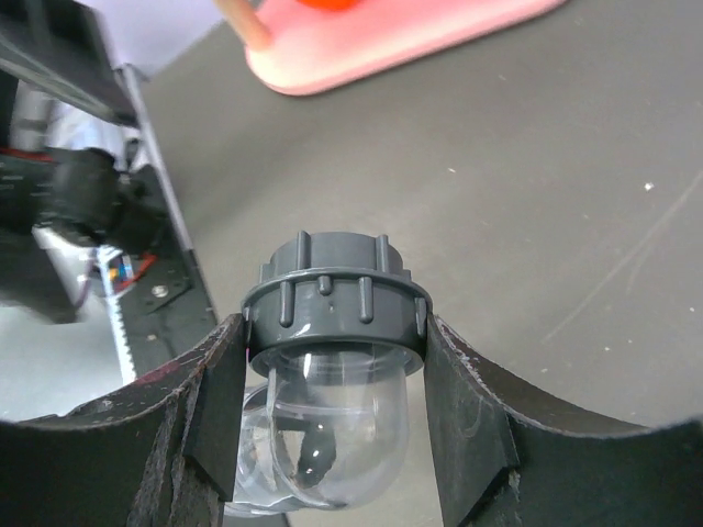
| viewer distance to the point at column 97, row 64 | 6.9 inches |
| viewer distance to the point at column 379, row 141 | 17.7 inches |
| viewer distance to the point at column 198, row 335 | 18.1 inches |
| viewer distance to the point at column 88, row 270 | 21.4 inches |
| viewer distance to the point at column 526, row 463 | 2.4 inches |
| viewer distance to the point at column 211, row 143 | 21.3 inches |
